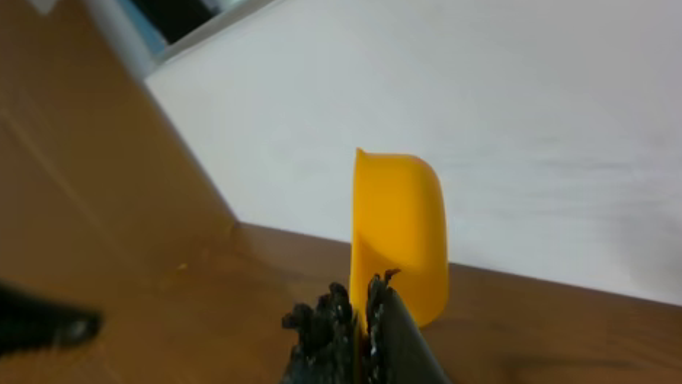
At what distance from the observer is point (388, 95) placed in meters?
0.466

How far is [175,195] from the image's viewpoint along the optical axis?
3.120ft

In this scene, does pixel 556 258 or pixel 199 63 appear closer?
pixel 556 258

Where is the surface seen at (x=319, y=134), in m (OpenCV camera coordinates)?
(-0.027, -0.073, 0.596)

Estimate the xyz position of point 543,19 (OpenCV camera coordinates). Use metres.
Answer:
(0.140, -0.119, 0.316)

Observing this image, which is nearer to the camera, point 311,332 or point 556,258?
point 311,332

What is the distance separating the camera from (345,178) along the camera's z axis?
2.028 feet

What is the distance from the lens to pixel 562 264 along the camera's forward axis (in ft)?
1.465

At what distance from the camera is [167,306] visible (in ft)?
2.767

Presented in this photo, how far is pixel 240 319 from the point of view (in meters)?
0.698

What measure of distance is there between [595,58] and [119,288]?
0.874 meters

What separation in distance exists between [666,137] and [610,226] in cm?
9.8

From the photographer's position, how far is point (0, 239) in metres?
0.783

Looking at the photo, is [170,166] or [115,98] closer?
[115,98]

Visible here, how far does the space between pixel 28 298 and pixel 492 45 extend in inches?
13.07

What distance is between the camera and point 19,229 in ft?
2.618

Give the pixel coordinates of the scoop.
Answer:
(402,230)

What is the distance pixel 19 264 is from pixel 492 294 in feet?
2.495
